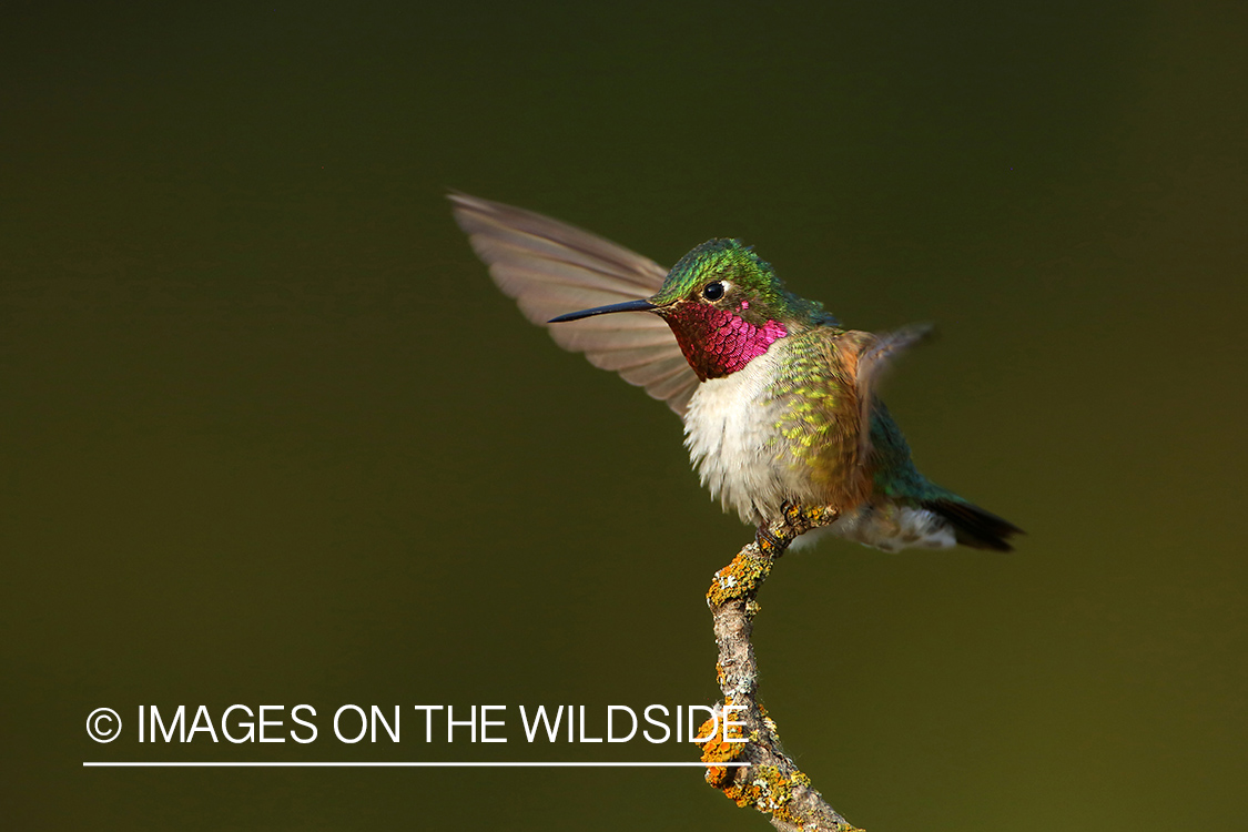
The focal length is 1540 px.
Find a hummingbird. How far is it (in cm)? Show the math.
Position in the image: (739, 378)
Opposite edges: (455, 193), (1008, 548)
Span in pixels = √((1008 − 455)² + (548 − 193)²) = 657 px
True span ≈ 9.5 cm
Depth = focal length × true span ÷ span in pixels = 1540 × 9.5 ÷ 657 = 22.3 cm
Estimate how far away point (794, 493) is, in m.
0.215
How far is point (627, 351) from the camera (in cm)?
25.6
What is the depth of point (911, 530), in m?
0.243
